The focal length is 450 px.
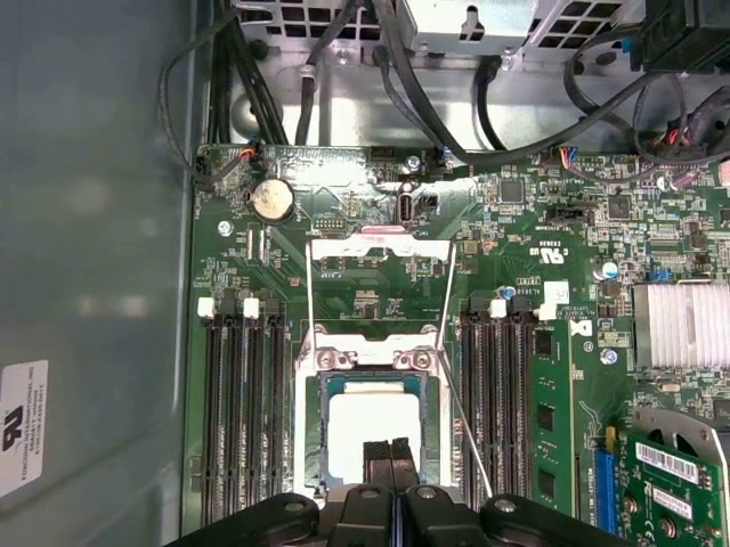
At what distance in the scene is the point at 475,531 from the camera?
0.293ft

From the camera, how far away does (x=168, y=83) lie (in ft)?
0.644

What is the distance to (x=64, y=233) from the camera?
4.86 inches

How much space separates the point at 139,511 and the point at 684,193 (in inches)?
11.90

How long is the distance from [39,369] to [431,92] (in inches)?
8.84

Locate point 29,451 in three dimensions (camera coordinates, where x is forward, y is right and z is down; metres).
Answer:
(0.111, -0.083, 0.043)

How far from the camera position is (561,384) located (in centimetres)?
20.0

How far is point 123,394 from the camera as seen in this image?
161mm

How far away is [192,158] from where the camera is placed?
224 millimetres

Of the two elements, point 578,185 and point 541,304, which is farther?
point 578,185

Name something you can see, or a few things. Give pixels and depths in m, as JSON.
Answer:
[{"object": "cpu cover", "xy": [382, 239], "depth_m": 0.225}, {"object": "round silver coin battery", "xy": [272, 199], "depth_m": 0.223}]

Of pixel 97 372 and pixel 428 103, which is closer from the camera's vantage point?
pixel 97 372

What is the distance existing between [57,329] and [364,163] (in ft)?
0.518

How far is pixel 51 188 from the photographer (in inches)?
4.63

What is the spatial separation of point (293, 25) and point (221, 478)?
0.751ft

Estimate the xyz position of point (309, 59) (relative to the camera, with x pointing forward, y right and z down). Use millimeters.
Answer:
(249, -29, -121)

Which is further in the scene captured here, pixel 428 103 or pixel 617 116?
pixel 617 116

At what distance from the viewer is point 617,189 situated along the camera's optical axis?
239 millimetres
